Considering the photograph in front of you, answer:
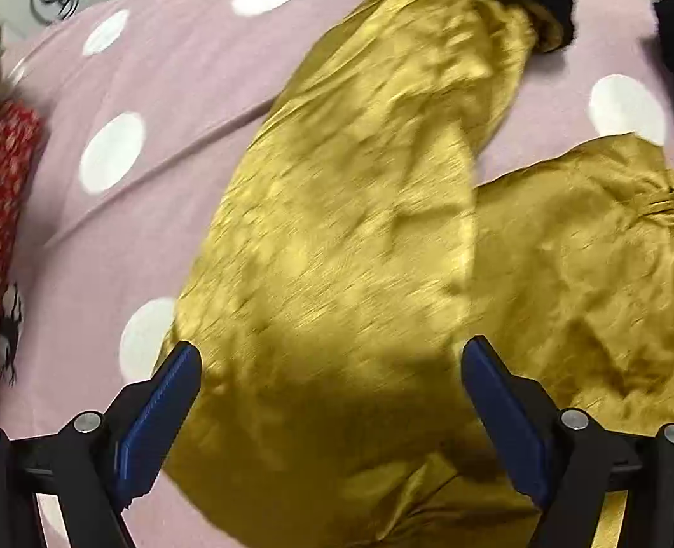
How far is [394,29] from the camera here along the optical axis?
7.59 inches

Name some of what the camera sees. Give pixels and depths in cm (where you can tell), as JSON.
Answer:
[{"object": "bed", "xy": [181, 75], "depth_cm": 29.3}, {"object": "gold jacket", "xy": [346, 215]}]

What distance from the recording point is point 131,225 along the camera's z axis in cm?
27.9

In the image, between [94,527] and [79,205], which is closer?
[94,527]

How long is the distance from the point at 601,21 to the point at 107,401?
1.715 ft

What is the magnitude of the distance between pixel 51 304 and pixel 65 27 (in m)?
0.396

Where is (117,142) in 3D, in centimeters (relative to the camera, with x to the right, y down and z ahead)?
(-19.8, -11.4, 29.6)

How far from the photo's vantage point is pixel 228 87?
27.9 centimetres

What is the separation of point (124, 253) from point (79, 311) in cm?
7.2

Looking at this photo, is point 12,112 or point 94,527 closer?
point 94,527

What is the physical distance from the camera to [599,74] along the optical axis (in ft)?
0.712

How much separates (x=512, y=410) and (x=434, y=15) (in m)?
0.214

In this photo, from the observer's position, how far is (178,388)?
0.103 metres

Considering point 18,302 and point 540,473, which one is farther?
point 18,302

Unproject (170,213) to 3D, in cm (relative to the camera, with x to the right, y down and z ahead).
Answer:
(-12.6, -4.3, 27.2)

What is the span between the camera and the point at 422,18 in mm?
190

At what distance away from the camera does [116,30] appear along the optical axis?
1.087 feet

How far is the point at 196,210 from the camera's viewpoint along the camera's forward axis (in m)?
0.268
